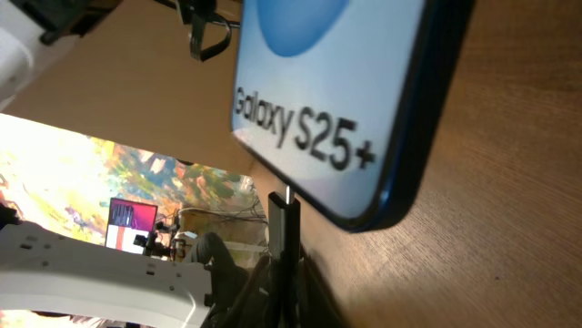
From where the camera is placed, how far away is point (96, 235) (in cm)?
264.7

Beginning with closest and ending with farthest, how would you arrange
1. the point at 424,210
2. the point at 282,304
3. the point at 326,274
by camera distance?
the point at 282,304 → the point at 424,210 → the point at 326,274

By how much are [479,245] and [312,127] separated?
0.242m

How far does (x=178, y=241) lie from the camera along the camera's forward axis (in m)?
2.276

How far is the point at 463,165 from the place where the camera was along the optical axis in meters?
0.264

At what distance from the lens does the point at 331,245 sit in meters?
0.423

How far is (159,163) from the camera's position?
2660 mm

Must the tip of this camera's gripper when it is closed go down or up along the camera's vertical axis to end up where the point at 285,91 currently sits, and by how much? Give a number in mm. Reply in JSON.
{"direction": "up", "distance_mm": 52}

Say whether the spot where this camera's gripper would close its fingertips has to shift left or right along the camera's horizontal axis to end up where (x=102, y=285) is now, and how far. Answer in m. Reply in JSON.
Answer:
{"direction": "left", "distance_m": 0.170}

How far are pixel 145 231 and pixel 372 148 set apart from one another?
2898mm

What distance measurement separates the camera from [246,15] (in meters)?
0.094

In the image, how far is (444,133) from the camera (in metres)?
0.290

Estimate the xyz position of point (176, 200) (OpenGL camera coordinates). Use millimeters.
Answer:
(-1054, -352, -2784)

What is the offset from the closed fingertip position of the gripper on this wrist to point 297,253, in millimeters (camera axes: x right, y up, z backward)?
(3, 7, 4)

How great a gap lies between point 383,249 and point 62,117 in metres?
0.780

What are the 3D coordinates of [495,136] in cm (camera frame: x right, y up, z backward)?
(17.2, 2.3, -24.4)

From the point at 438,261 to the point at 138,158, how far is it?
275.1 cm

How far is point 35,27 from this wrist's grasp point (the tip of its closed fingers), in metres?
0.201

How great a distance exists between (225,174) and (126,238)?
1.008m

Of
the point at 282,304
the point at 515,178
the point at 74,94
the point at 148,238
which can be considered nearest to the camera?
the point at 282,304

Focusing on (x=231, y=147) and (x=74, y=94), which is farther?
(x=231, y=147)

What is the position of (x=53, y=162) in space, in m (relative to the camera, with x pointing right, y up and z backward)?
(-1.925, 0.008, -2.391)

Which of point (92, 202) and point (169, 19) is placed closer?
point (169, 19)

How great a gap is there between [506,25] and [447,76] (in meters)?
0.297

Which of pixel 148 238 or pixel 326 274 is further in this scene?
pixel 148 238

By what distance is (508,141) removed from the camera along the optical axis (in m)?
0.233

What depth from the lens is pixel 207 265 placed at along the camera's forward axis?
13.90 inches
